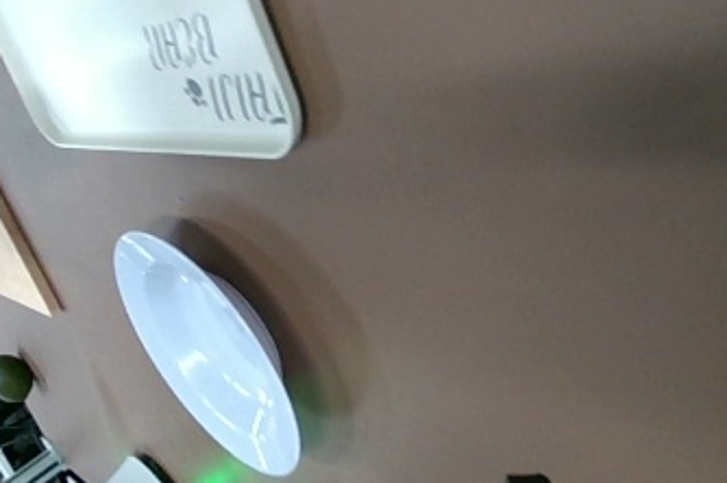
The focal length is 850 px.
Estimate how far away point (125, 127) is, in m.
0.624
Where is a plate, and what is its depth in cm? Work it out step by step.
Pixel: (210, 347)
Endpoints: (129, 233), (295, 465)
Span in pixels = √((295 − 129)² + (465 − 233)²) = 285 px
True span ≈ 21.0 cm
Distance from the camera = focal length × true span ÷ span in pixels = 850 × 21.0 ÷ 285 = 62.6 cm
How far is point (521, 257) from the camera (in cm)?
38.0
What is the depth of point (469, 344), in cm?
44.1
